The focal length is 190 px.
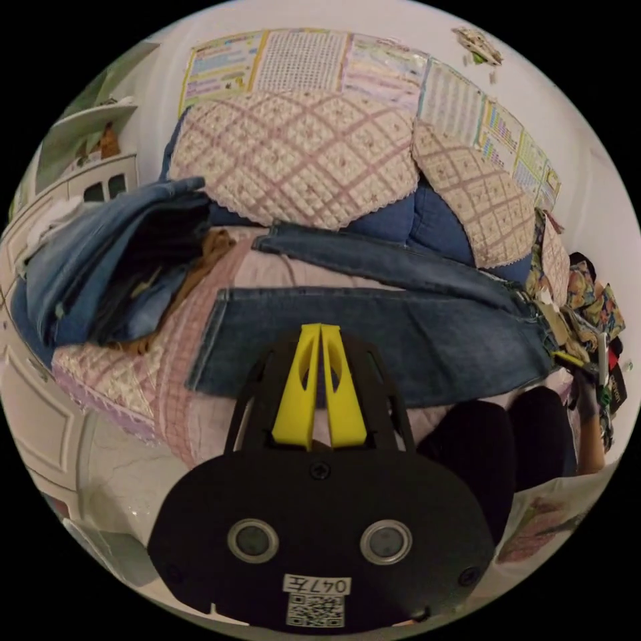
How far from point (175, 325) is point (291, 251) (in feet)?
1.326

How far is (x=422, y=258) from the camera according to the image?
78.7cm

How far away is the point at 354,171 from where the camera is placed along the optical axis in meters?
0.613

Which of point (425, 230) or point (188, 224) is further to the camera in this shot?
point (425, 230)

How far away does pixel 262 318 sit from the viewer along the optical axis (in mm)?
390

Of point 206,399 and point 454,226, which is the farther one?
point 454,226

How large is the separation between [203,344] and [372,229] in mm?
788

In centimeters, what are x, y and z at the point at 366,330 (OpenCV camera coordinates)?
(9.8, 0.7, 41.0)

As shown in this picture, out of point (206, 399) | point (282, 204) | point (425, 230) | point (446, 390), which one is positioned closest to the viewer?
point (206, 399)

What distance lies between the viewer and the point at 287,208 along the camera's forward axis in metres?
0.671

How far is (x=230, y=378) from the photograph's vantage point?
29.7 cm

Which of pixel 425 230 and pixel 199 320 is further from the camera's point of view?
pixel 425 230

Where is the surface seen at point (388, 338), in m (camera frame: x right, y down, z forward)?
(0.148, 0.026, 0.405)

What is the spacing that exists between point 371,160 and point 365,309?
0.685 meters

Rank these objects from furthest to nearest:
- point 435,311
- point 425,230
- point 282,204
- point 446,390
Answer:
point 425,230, point 282,204, point 435,311, point 446,390

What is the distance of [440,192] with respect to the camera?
0.698 meters

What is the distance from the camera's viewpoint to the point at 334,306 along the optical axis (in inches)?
17.45

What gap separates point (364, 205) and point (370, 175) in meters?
0.147

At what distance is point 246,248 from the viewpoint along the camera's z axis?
0.575m

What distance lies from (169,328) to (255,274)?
0.867ft

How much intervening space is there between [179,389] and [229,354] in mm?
118

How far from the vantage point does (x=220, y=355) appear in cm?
31.8

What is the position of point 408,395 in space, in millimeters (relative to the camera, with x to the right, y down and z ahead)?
(165, 130, 322)
